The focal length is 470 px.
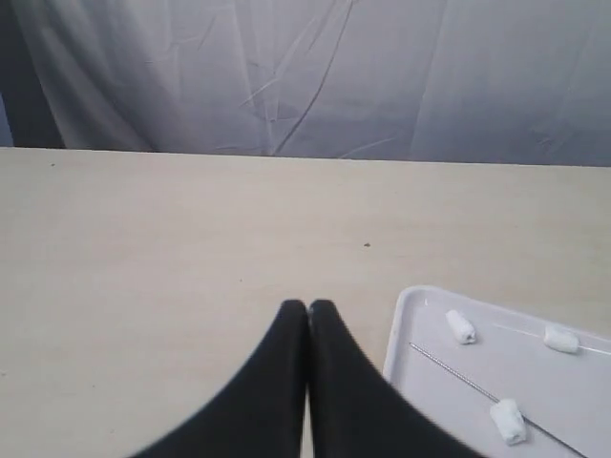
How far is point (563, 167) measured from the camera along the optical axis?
74.2 centimetres

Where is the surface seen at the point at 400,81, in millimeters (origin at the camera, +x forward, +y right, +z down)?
(769, 158, -206)

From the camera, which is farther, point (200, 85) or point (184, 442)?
point (200, 85)

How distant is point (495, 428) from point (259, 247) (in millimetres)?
264

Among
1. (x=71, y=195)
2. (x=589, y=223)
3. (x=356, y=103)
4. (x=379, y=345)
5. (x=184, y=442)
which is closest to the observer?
(x=184, y=442)

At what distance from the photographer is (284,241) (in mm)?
503

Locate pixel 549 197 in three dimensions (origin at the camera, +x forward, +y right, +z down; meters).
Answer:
(0.651, 0.337, -0.013)

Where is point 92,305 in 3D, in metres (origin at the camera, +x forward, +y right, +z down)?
(0.400, -0.179, 0.083)

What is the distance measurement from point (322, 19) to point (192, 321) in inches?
20.01

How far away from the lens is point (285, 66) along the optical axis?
0.74m

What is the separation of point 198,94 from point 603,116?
698 mm

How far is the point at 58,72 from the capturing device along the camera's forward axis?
31.16 inches

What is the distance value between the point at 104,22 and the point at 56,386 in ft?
1.83

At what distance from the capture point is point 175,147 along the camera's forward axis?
820 millimetres

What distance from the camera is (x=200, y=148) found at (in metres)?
0.81

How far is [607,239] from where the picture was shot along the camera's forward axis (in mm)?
580

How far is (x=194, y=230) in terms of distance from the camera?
1.647ft

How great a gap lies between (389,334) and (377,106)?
0.48 m

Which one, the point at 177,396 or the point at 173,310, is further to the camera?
the point at 173,310

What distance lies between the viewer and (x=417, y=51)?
0.75m

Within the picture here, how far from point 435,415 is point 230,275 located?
8.43 inches

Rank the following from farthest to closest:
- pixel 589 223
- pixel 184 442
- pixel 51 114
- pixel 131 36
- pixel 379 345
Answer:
1. pixel 51 114
2. pixel 131 36
3. pixel 589 223
4. pixel 379 345
5. pixel 184 442
